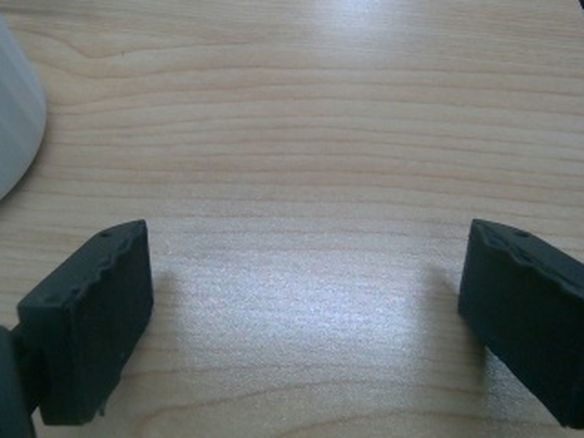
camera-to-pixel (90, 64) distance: 14.5 centimetres
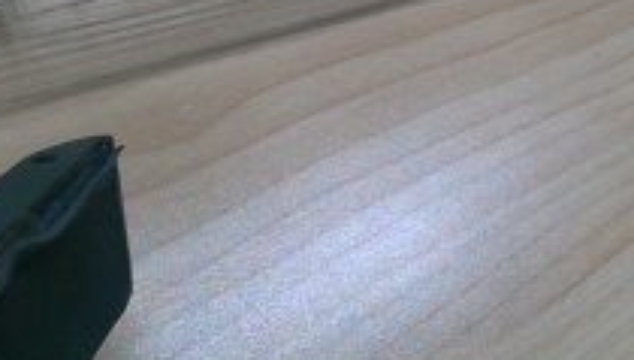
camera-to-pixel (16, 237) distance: 7.2 centimetres
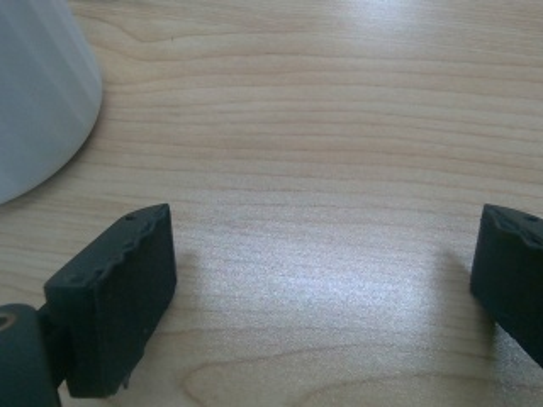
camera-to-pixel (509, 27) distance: 15.3 centimetres
